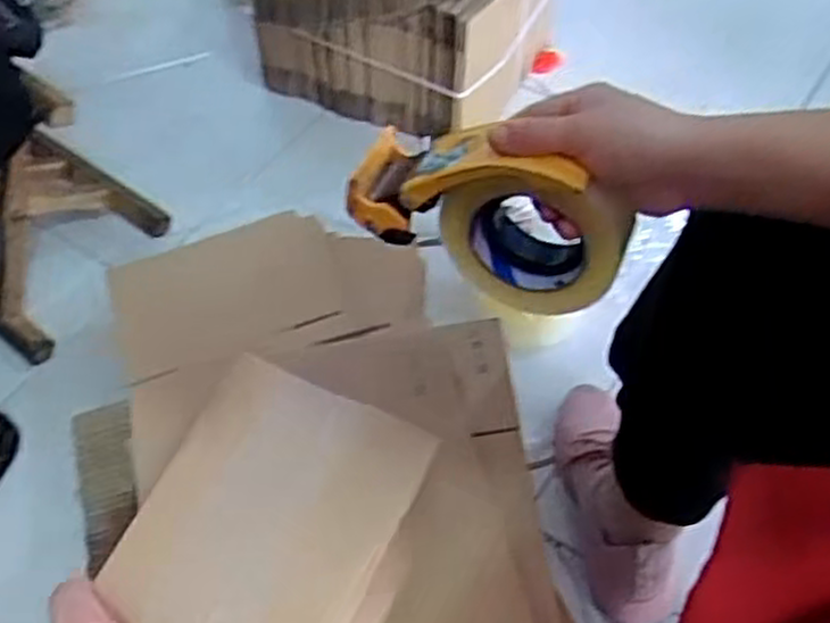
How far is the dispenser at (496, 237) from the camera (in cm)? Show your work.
Opposite edges: (371, 145), (618, 274)
Actual span ≈ 18.3 cm
Span in pixels = √((618 − 371)² + (274 − 145)²) = 279 px
Focal length ≈ 890 px
Depth = focal length × actual span ÷ span in pixels = 890 × 18.3 ÷ 279 = 58.4 cm
